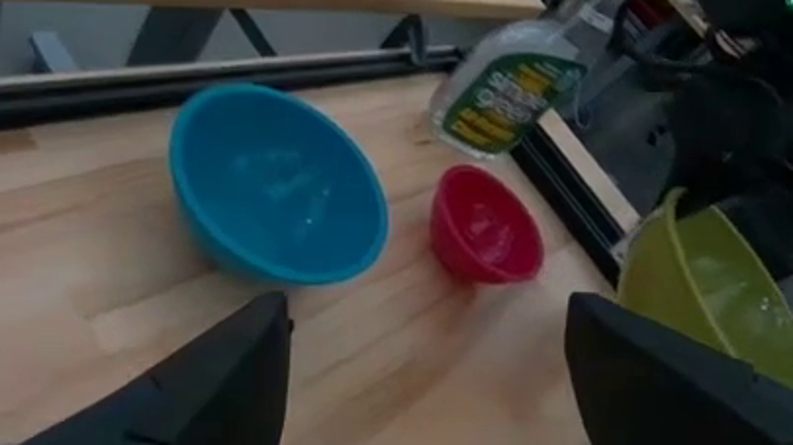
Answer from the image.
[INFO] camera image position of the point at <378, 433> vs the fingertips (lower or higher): Lower.
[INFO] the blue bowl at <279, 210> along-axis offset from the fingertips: 331 millimetres.
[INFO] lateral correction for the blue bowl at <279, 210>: Left.
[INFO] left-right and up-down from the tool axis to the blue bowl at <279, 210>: Left: 86 millimetres; down: 96 millimetres.
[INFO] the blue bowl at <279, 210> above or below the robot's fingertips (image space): Above.
